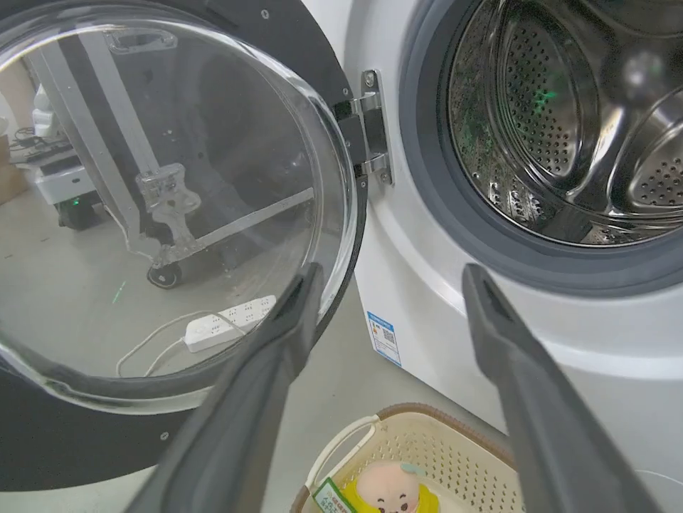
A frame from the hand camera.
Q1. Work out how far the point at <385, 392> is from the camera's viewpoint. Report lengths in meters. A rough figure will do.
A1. 0.67 meters.

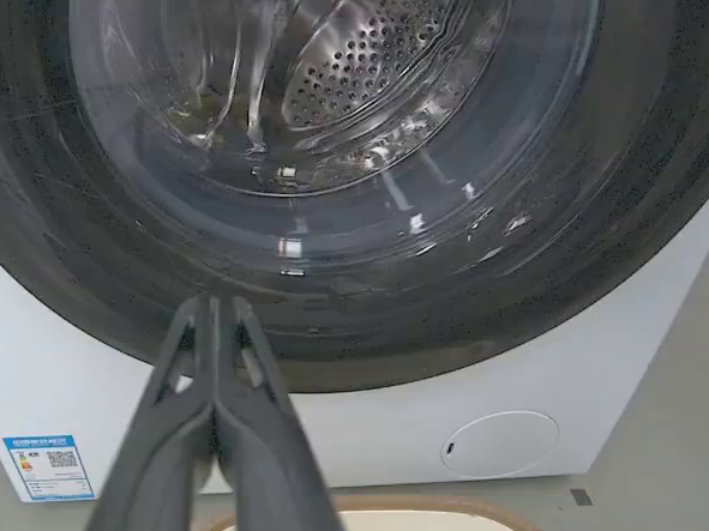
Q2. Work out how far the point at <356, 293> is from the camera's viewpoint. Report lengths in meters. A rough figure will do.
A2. 0.43 meters.

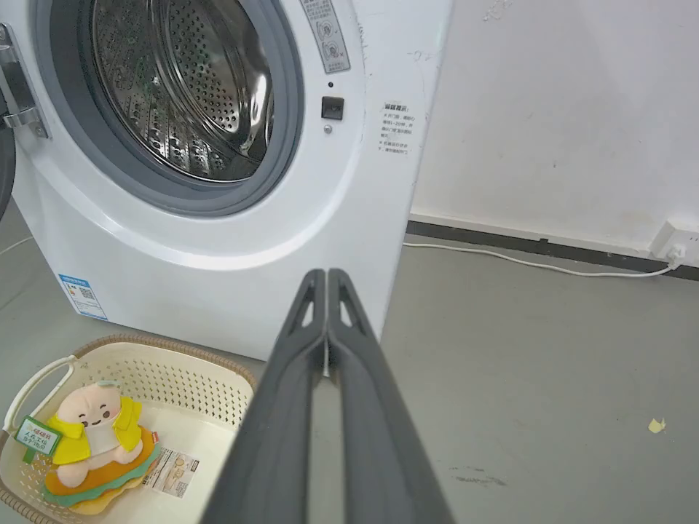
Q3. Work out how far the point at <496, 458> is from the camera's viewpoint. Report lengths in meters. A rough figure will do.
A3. 0.58 meters.

